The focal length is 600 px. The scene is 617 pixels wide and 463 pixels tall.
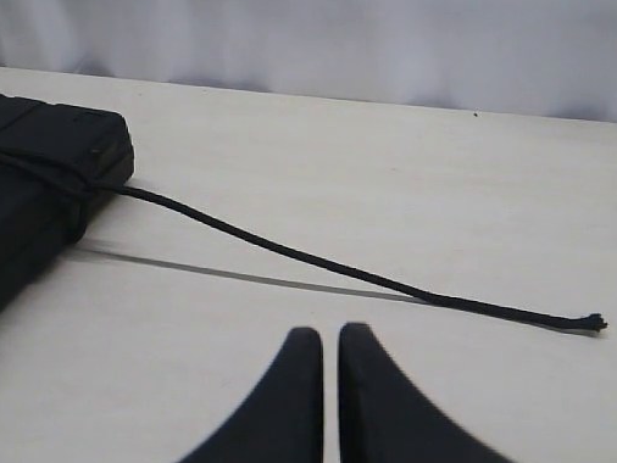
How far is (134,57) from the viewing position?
2.358 feet

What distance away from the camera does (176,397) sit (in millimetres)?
339

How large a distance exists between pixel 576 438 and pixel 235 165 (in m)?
0.362

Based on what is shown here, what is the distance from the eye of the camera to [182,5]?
67.7cm

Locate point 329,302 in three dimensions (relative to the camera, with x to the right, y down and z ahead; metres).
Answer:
(0.015, 0.049, 0.413)

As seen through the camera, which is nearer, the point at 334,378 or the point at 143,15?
the point at 334,378

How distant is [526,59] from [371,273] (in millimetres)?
375

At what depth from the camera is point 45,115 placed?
48.0 cm

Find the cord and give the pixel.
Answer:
(283, 250)

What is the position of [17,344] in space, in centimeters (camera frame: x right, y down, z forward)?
(-17.5, 6.8, 36.4)

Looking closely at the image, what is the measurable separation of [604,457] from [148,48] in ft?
2.027

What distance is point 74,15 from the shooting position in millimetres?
697

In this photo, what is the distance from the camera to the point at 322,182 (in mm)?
549

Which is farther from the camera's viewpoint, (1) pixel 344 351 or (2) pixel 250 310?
(2) pixel 250 310

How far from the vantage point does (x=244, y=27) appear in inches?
26.91

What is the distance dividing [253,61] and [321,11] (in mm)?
99

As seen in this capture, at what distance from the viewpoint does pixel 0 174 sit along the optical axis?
40.9cm

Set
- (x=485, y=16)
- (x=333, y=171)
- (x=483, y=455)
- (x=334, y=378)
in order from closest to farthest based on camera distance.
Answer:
(x=483, y=455) < (x=334, y=378) < (x=333, y=171) < (x=485, y=16)
